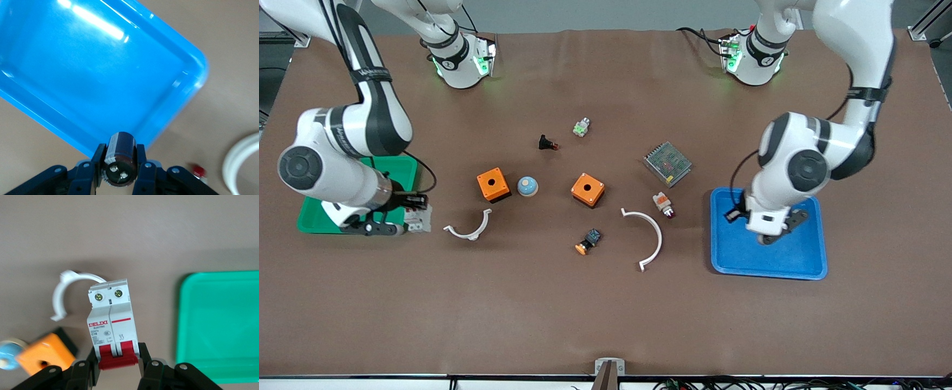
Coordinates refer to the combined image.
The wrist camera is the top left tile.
<question>What's your best estimate of how long the capacitor near column 120, row 156 is in centimeters? Answer in a sentence.</question>
<answer>The estimate for the length of the capacitor near column 120, row 156 is 4.9 centimetres.</answer>
<question>Edge to edge, how wide is the capacitor near column 120, row 156 in centimeters? Answer in a sentence.</question>
<answer>The real-world width of the capacitor near column 120, row 156 is close to 2.6 centimetres.</answer>
<question>i need the depth for the capacitor near column 120, row 156
I need it in centimeters. Answer in a sentence.</question>
<answer>From where the picture was taken, the capacitor near column 120, row 156 is about 12.3 centimetres away.</answer>
